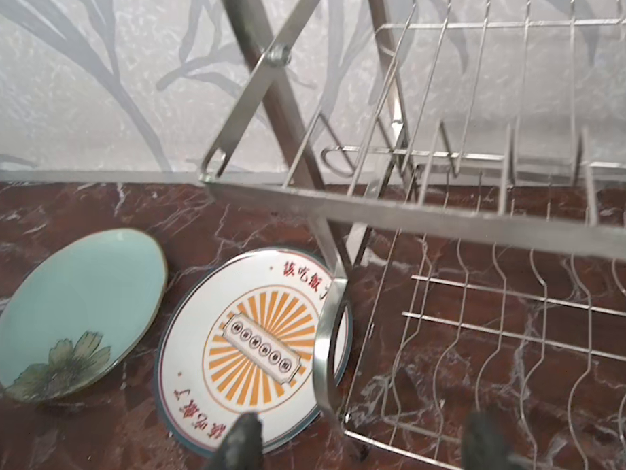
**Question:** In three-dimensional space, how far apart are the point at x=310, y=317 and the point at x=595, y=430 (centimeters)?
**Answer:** roughly 27.0 centimeters

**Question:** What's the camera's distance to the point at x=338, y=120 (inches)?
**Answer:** roughly 22.4 inches

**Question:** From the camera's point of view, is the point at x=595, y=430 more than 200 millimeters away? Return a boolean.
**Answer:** true

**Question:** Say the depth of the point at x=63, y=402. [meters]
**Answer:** roughly 0.526 meters

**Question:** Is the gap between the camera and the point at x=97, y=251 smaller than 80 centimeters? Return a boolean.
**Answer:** true

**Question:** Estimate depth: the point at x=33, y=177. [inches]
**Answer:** roughly 30.6 inches

